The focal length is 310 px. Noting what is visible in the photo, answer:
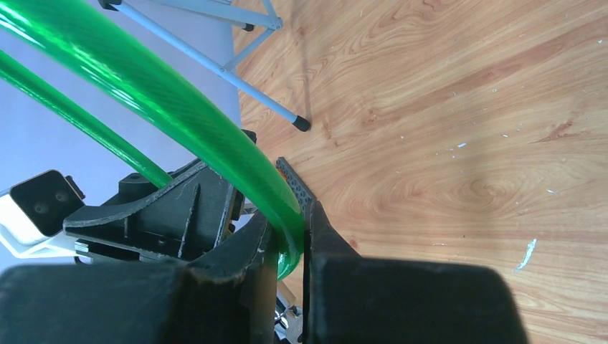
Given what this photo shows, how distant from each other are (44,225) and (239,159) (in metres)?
0.22

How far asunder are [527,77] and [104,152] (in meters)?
0.70

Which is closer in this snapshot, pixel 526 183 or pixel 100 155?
pixel 526 183

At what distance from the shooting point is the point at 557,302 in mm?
229

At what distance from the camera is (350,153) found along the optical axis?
1.368ft

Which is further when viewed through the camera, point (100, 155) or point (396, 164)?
point (100, 155)

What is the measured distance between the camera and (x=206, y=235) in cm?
20.1

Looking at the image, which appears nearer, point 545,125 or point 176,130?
point 176,130

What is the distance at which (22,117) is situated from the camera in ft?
1.86

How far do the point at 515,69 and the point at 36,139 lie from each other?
747mm

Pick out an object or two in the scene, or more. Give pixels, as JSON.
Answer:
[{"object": "cable", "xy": [179, 107]}]

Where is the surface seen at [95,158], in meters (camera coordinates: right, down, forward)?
(-0.416, -0.023, 0.617)

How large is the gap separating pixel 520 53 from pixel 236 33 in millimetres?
649

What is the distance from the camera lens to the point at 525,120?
24.3cm

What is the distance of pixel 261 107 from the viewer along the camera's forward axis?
25.41 inches

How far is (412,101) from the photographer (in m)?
0.33

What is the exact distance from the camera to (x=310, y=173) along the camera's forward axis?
50.1 centimetres

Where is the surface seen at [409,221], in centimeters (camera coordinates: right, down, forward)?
(12.0, 5.6, 34.0)
